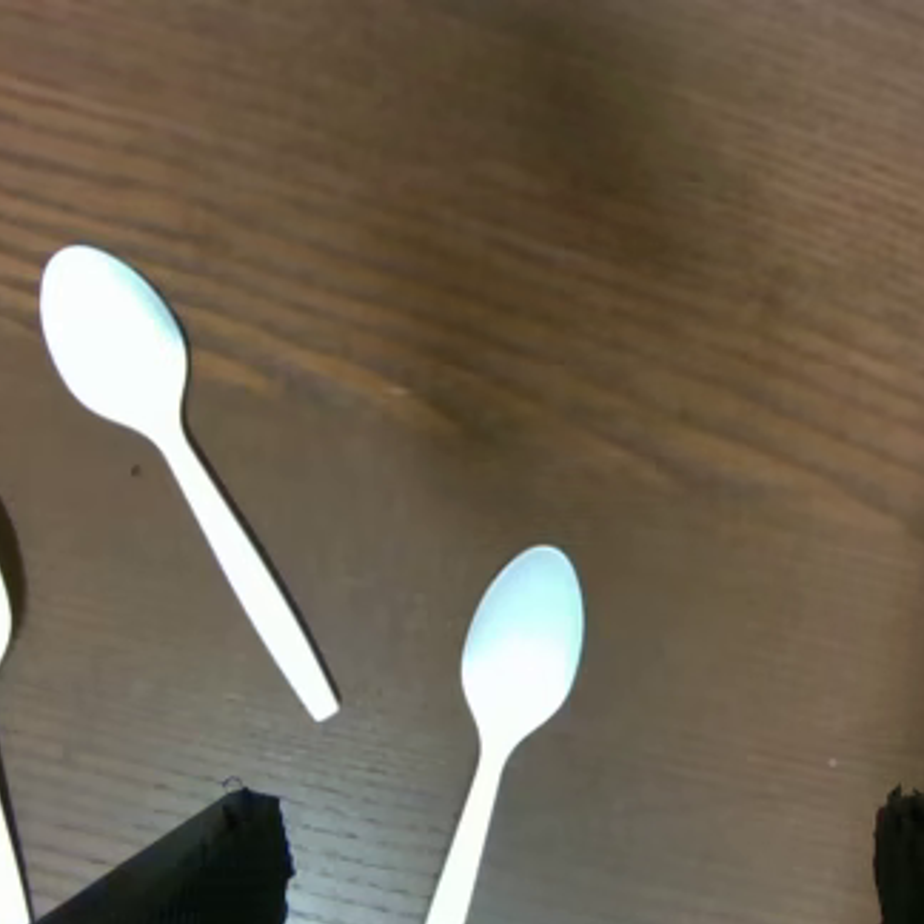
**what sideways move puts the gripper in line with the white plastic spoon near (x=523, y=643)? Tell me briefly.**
Maybe 1.5 centimeters to the left.

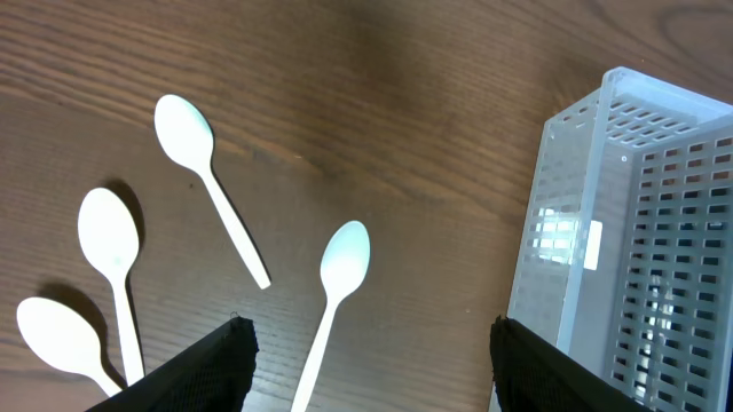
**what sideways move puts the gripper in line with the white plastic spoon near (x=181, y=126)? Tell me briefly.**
Maybe 14.6 centimeters to the left.

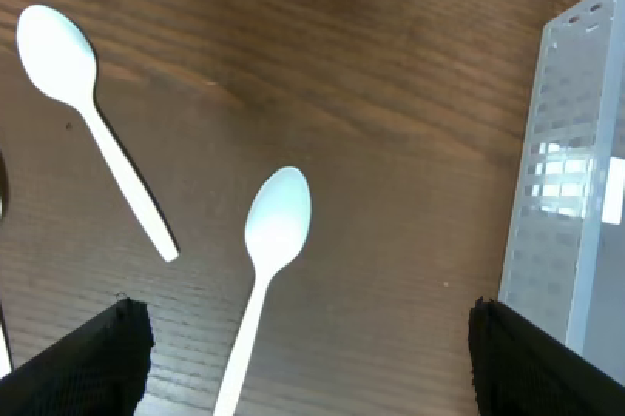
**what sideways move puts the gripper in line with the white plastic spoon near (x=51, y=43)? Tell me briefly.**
Maybe 14.7 centimeters to the left.

